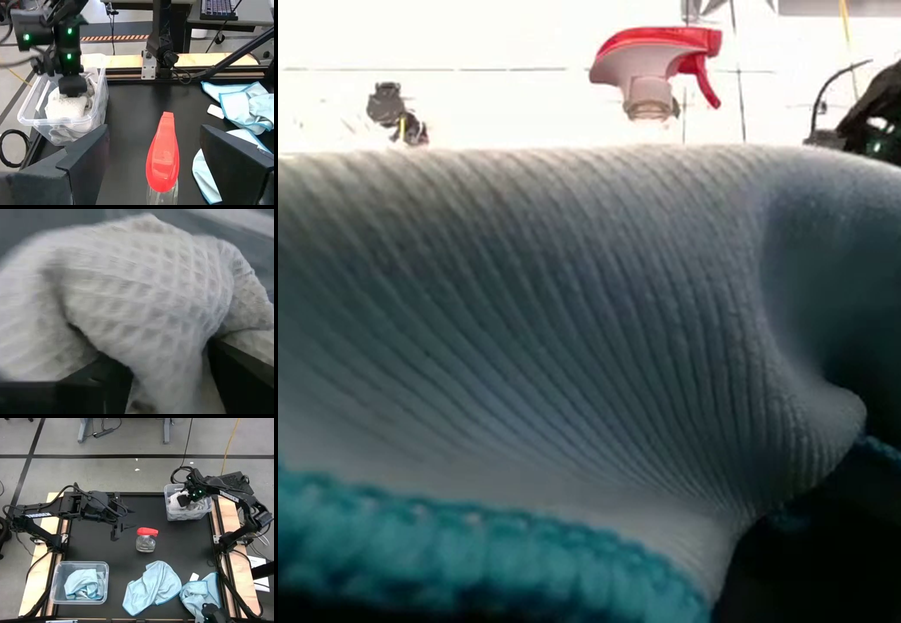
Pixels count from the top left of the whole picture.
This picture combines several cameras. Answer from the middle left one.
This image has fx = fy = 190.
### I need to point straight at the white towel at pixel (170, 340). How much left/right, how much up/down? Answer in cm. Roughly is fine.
0 left / 2 up

